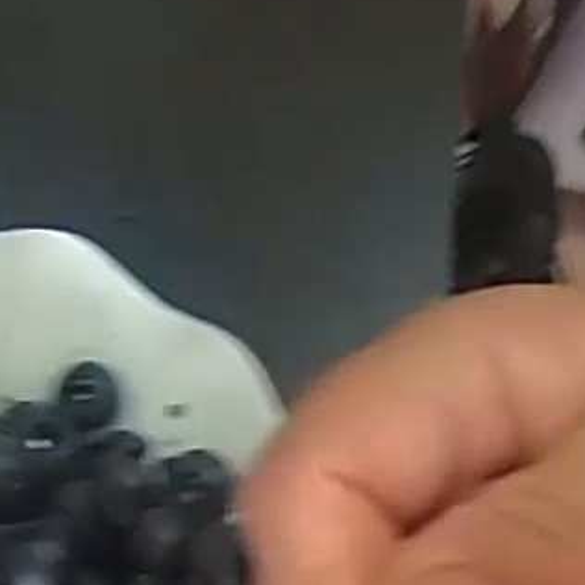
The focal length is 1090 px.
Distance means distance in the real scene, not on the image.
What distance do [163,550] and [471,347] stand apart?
7.9 cm

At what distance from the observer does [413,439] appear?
6.27 inches

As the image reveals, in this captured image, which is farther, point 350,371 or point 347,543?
point 350,371

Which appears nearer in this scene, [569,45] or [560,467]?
[560,467]

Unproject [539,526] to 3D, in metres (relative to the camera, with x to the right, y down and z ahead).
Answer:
(0.032, 0.031, 0.153)

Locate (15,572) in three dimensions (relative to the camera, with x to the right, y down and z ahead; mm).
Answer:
(-49, 50, 194)

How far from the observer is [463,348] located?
0.552ft

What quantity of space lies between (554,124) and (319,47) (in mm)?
397

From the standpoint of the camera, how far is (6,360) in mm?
247

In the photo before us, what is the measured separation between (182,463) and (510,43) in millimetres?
1219

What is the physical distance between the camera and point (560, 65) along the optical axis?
1.09m

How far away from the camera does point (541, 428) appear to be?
0.17 metres

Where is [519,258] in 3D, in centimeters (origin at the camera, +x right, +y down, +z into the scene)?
(17.0, -2.7, 84.7)

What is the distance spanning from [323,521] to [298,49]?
2.231 ft

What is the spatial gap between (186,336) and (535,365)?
0.311 feet

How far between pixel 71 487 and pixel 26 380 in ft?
0.13

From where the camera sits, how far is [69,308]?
247 millimetres

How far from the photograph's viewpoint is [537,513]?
0.15m

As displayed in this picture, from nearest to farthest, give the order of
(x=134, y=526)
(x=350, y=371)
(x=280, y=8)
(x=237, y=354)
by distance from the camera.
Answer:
(x=350, y=371)
(x=134, y=526)
(x=237, y=354)
(x=280, y=8)

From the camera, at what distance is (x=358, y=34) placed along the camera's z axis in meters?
0.79

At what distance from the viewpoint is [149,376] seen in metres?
0.24

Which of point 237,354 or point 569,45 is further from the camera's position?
point 569,45

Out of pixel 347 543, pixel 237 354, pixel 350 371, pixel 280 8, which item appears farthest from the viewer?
pixel 280 8
